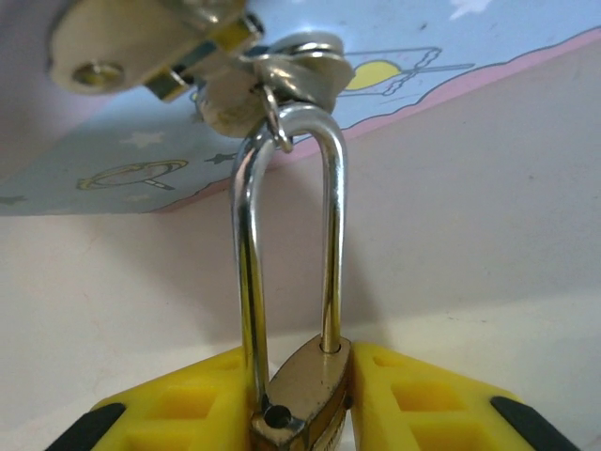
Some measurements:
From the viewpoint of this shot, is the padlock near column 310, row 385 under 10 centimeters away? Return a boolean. True
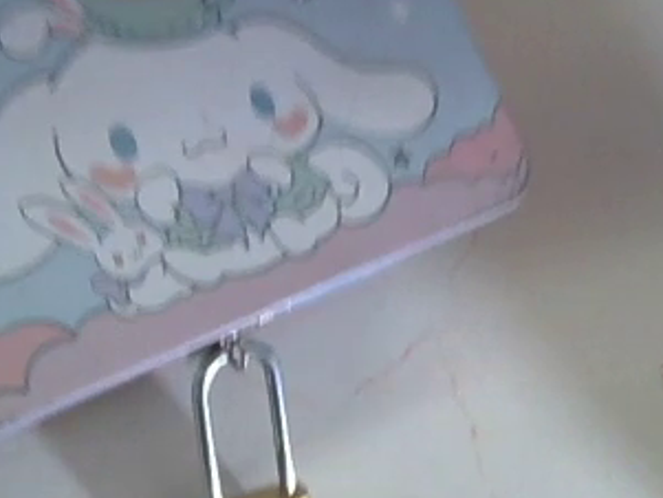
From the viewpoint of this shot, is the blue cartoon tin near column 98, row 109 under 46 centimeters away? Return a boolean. True
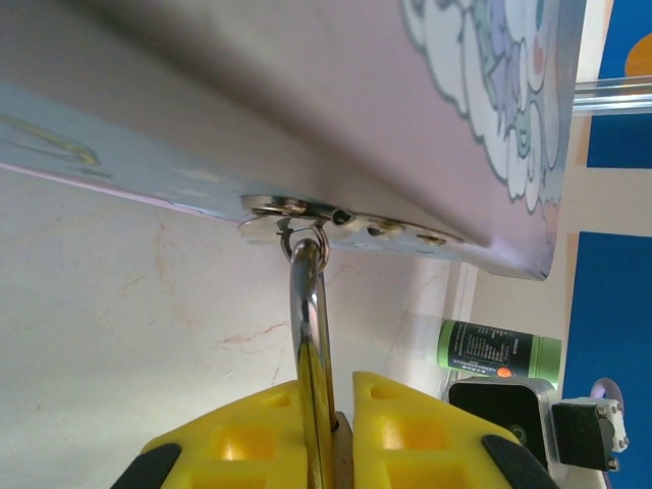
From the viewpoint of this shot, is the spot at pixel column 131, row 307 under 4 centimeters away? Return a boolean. False
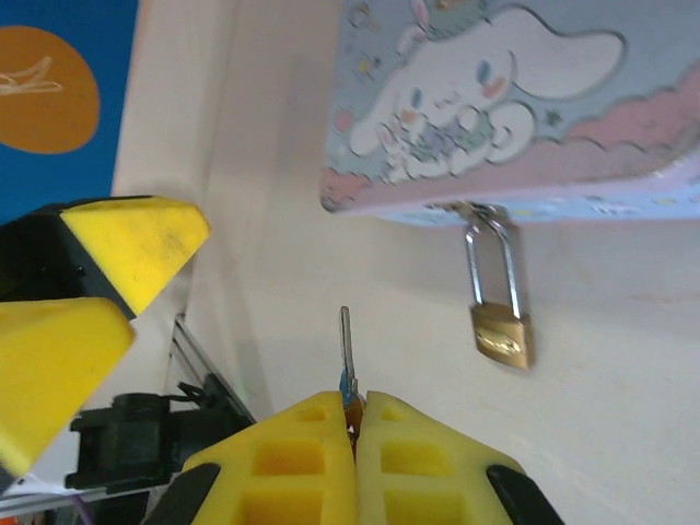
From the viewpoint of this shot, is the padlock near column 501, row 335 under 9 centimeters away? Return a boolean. False
